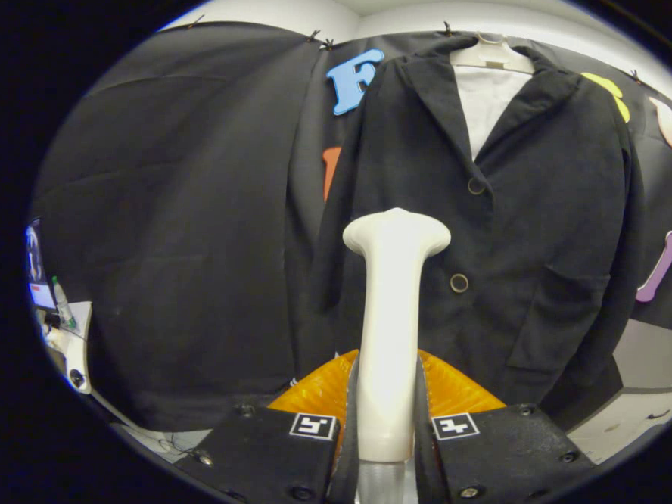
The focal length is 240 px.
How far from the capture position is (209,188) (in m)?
0.72

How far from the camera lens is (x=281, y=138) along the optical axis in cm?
82.0

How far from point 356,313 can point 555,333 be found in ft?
0.90

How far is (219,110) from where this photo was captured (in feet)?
2.04

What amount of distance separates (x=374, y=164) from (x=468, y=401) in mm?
330

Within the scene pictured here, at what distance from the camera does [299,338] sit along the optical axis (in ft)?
3.74

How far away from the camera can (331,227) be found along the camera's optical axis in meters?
0.39

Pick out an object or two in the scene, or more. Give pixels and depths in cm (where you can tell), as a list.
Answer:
- steamer (391, 318): 12.1 cm
- jacket (505, 228): 21.8 cm
- white hanger (491, 55)
- white shirt (486, 107): 21.7 cm

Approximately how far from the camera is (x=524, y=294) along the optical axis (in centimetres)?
20.5

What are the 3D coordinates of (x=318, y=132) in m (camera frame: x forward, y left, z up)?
(0.847, 0.092, 0.528)

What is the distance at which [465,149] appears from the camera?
0.741 feet

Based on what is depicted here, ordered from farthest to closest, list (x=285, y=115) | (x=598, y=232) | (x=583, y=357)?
(x=285, y=115), (x=583, y=357), (x=598, y=232)

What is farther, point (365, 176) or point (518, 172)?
point (365, 176)

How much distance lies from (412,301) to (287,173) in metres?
0.88

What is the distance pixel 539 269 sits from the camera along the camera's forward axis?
0.19 m

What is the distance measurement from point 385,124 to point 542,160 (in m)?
0.22

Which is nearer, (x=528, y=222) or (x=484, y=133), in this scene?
(x=528, y=222)

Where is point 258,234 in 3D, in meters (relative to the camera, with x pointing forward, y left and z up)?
(0.884, 0.295, 0.075)
